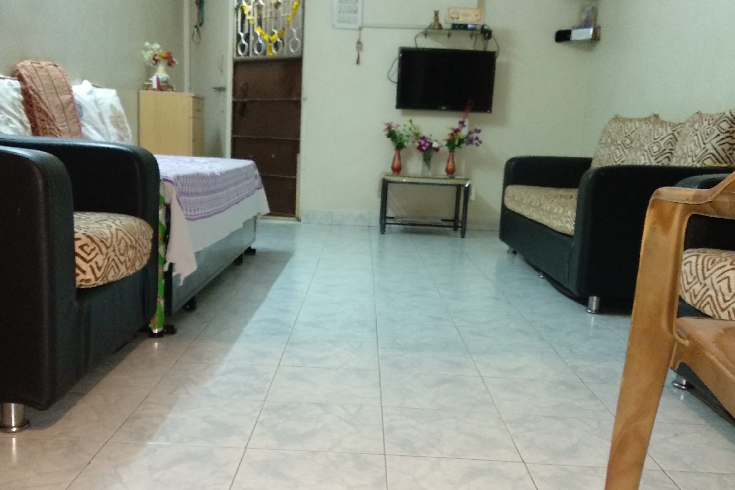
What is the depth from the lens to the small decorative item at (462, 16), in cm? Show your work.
Edge pixels: (446, 14), (483, 16)
True size across the view ≈ 28.3 cm
Size in pixels = √((483 − 446)² + (16 − 14)²) = 37 px
Focal length ≈ 710 px
Depth = focal length × true size / size in pixels = 710 × 28.3 / 37 = 543.1 cm
